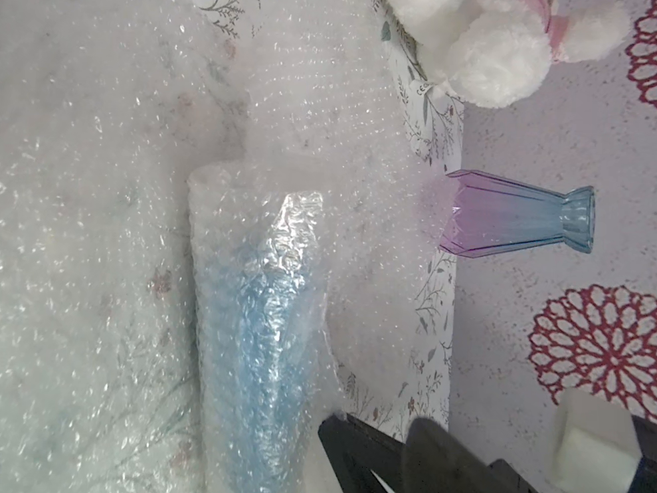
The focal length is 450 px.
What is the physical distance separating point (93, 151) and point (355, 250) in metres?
0.263

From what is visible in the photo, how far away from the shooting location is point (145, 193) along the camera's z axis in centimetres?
20.6

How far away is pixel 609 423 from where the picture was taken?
0.673 feet

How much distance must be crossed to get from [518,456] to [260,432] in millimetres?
599

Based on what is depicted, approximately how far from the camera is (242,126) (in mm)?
266

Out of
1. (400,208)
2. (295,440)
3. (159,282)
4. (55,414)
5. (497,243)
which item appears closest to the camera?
(55,414)

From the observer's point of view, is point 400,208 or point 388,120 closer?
point 388,120

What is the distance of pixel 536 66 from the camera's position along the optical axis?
38.7cm

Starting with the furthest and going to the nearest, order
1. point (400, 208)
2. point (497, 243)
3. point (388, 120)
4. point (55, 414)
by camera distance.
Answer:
point (497, 243)
point (400, 208)
point (388, 120)
point (55, 414)

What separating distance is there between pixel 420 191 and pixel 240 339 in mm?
350

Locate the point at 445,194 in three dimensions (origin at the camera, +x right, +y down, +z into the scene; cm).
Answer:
(13.2, -6.2, 59.6)

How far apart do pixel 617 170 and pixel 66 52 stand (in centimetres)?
69.8

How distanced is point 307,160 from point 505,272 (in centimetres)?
49.3

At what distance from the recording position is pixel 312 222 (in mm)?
225

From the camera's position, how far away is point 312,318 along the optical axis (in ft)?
0.780

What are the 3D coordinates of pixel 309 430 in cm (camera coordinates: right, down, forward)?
(-1.3, 9.0, 25.3)

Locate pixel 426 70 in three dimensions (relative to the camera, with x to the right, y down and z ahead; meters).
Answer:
(0.098, -0.176, 0.499)

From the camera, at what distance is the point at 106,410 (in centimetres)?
20.0

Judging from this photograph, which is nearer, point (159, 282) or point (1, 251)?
point (1, 251)

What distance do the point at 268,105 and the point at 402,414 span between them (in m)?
0.372

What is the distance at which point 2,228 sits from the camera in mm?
148

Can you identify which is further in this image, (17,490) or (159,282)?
(159,282)

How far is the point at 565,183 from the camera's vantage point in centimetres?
71.1
